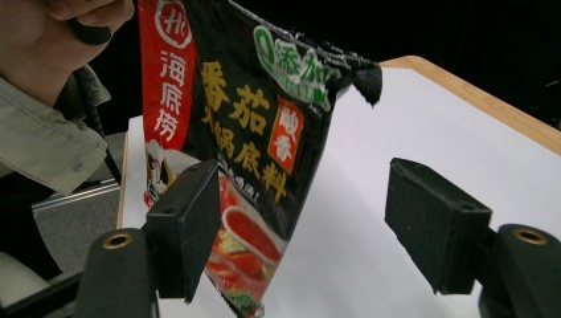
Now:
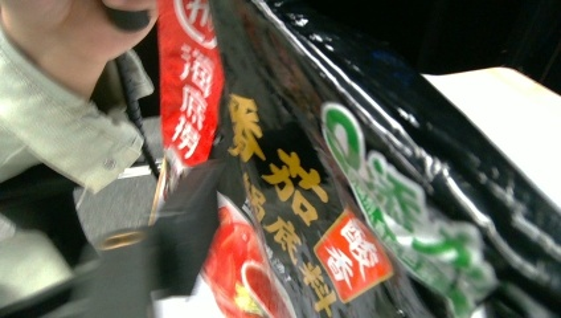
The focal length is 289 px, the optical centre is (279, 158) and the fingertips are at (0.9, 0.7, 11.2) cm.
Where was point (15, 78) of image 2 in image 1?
out of view
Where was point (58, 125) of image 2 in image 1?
[29, 132]
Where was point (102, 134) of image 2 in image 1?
[70, 138]
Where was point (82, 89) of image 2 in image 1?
[48, 98]
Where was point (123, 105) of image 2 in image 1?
[82, 113]
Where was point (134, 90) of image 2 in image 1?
[93, 97]
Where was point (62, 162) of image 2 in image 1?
[34, 168]
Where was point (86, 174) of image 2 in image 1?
[57, 178]
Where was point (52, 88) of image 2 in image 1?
[22, 97]
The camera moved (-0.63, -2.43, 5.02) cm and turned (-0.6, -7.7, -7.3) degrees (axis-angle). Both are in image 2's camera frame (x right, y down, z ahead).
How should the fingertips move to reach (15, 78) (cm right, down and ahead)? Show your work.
Match in image 1: out of view, so can't triangulate
Depth ≈ 21.7 cm
Right of the camera ≈ -20.1 cm
Down from the camera ≈ -6.1 cm
Offset = (right, down, depth) - fingertips = (-20.1, -6.1, 21.7) - (0.9, 0.7, 11.2) = (-21.0, -6.8, 10.5) cm
Between the fingers? no
